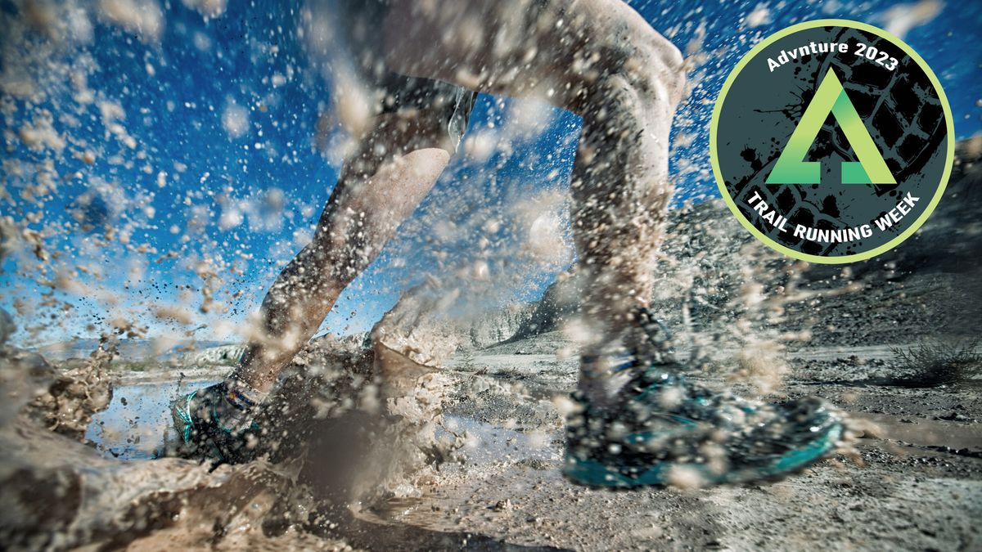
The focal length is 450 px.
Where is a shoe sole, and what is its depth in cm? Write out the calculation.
Location: (702, 470)
Endpoints: (563, 474), (830, 455)
Apparent size = sqrt((830 - 563)^2 + (474 - 455)^2) = 268 px
Real size ≈ 27.7 cm
Depth = focal length * real size / apparent size = 450 * 27.7 / 268 = 46.5 cm
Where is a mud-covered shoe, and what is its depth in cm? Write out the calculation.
Location: (694, 435)
Endpoints: (566, 439), (841, 433)
Apparent size = sqrt((841 - 566)^2 + (439 - 433)^2) = 275 px
Real size ≈ 29.8 cm
Depth = focal length * real size / apparent size = 450 * 29.8 / 275 = 48.8 cm
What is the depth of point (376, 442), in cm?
60.4
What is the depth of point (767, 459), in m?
0.457
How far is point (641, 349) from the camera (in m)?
0.533
